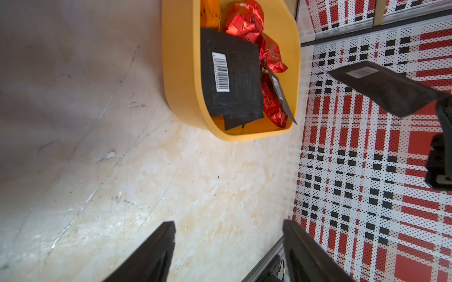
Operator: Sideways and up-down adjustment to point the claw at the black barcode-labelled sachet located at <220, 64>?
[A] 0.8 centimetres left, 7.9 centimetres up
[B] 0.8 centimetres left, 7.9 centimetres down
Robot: A
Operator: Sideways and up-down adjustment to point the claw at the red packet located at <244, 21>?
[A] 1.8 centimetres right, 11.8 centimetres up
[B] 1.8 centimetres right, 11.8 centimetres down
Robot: A
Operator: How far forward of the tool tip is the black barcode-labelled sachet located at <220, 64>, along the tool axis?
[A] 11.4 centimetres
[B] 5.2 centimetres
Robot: A
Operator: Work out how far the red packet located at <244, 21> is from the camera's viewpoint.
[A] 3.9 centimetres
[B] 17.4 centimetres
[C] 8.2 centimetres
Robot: B
